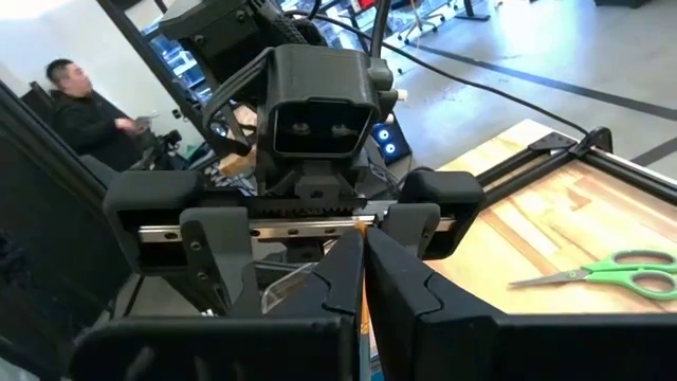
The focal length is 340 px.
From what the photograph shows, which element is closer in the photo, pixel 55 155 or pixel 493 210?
pixel 55 155

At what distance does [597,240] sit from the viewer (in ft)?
1.640

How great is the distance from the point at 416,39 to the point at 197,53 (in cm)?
504.8

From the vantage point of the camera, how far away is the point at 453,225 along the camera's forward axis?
201 millimetres

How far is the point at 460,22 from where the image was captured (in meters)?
4.444

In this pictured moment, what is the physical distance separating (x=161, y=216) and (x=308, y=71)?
0.312 feet

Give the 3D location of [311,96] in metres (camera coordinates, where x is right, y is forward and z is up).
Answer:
(-0.010, 0.141, 0.037)

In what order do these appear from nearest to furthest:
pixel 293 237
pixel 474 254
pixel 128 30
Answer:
1. pixel 293 237
2. pixel 474 254
3. pixel 128 30

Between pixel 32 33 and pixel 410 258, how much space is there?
4.832 m

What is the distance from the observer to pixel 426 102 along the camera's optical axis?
3.134 m

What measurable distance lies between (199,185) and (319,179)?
0.187 ft

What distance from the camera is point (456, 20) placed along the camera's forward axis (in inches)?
179.30

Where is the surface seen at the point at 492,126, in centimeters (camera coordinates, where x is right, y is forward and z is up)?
(107.4, 237.2, 42.1)

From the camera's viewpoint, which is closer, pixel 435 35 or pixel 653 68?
pixel 653 68

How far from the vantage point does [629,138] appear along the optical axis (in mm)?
1732

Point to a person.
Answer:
(73, 106)

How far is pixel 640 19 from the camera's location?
252.8 cm

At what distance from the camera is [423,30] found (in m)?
4.634
